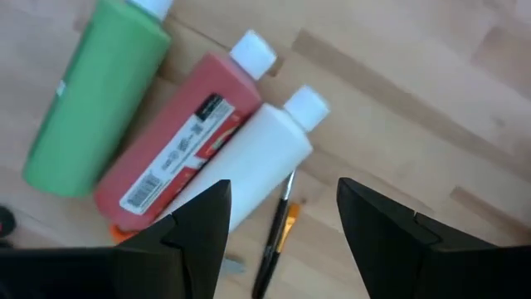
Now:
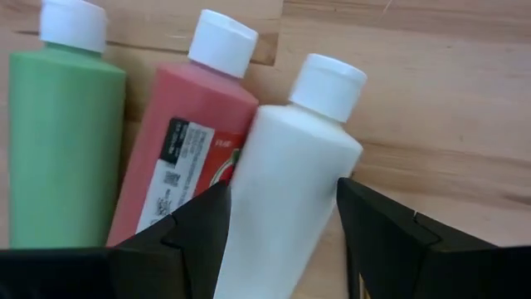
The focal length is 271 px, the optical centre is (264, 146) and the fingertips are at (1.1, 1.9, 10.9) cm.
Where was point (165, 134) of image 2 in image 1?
[204, 100]
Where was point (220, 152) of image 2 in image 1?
[231, 122]
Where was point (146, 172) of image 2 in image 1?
[181, 120]
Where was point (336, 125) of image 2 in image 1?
[303, 132]
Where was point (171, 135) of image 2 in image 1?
[208, 102]
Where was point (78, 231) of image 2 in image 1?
[98, 142]
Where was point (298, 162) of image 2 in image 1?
[278, 146]
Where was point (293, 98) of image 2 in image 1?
[285, 106]
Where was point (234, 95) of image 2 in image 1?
[250, 89]
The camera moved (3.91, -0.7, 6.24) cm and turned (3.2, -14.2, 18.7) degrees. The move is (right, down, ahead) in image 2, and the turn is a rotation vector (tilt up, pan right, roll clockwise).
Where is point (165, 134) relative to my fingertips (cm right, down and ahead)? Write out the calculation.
Same point in image 1: (204, 100)
Lens distortion: small
Without the rotation = (204, 100) rotated by (-3.2, 14.2, -18.7) degrees = (262, 127)
Shift in x = 262 − 165 = 97 px
Pixels from centre = 262 − 264 = -2 px
Depth = (focal length × move right − pixels from centre × move ahead) / shift = (271 × 3.91 − (-2) × 6.24) / 97 = (1059.61 − (-12.48)) / 97 = 1072.09 / 97 = 11.1 cm
Right of the camera = (x − centre x) × depth / focal length = (165 − 264) × 11.1 / 271 = -4.1 cm
Down from the camera = (y − centre y) × depth / focal length = (134 − 146) × 11.1 / 271 = -0.5 cm
From the fingertips = (right, down, depth) − fingertips = (-4.1, -0.5, 11.1) − (1.1, 1.9, 10.9) = (-5.2, -2.4, 0.2) cm
Between the fingers? no
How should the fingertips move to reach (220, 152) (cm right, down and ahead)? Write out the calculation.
Same point in image 1: (231, 122)
Lens distortion: small
Without the rotation = (231, 122) rotated by (-3.2, 14.2, -18.7) degrees = (294, 138)
Shift in x = 294 − 220 = 74 px
Pixels from centre = 294 − 264 = 30 px
Depth = (focal length × move right − pixels from centre × move ahead) / shift = (271 × 3.91 − 30 × 6.24) / 74 = (1059.61 − 187.2) / 74 = 872.41 / 74 = 11.8 cm
Right of the camera = (x − centre x) × depth / focal length = (220 − 264) × 11.8 / 271 = -1.9 cm
Down from the camera = (y − centre y) × depth / focal length = (152 − 146) × 11.8 / 271 = 0.3 cm
From the fingertips = (right, down, depth) − fingertips = (-1.9, 0.3, 11.8) − (1.1, 1.9, 10.9) = (-3.0, -1.6, 0.9) cm
Between the fingers? maybe
